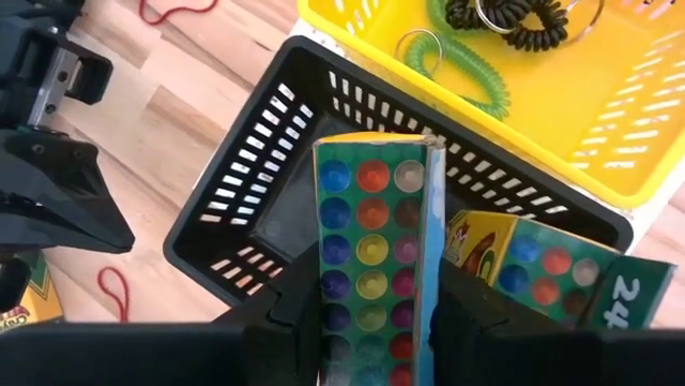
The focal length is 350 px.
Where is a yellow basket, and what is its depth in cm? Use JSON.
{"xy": [593, 127], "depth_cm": 17.1}
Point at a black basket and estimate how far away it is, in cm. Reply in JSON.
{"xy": [243, 229], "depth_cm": 19.1}
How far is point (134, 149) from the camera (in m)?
0.366
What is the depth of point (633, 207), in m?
0.122
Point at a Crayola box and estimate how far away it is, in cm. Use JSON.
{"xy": [379, 169], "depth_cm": 7.6}
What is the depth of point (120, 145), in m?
0.369
